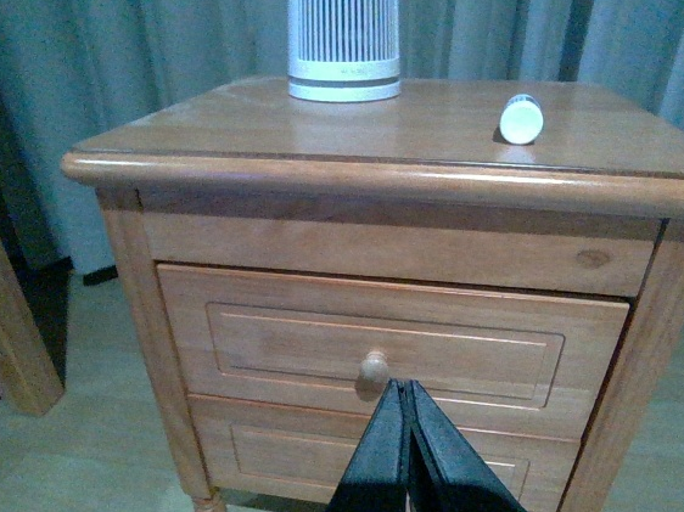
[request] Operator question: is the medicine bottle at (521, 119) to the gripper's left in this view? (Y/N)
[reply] N
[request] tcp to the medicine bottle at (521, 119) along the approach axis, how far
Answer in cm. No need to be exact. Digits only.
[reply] 29
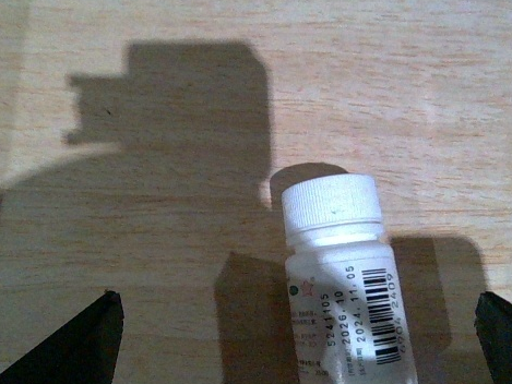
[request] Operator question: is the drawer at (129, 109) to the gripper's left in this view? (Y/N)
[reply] Y
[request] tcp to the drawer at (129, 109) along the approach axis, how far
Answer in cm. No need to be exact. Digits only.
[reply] 6
